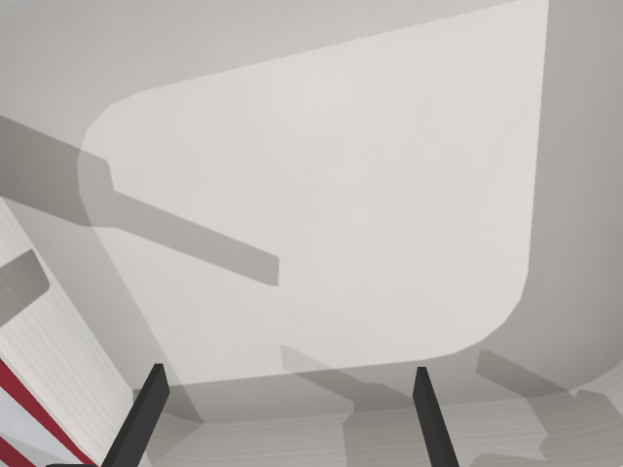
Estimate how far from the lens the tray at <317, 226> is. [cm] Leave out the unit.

14

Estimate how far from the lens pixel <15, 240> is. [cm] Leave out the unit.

15

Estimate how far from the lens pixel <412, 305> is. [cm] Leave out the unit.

16

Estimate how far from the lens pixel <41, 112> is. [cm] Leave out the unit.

13

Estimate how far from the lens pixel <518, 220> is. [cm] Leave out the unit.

14

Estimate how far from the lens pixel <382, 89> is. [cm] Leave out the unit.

12

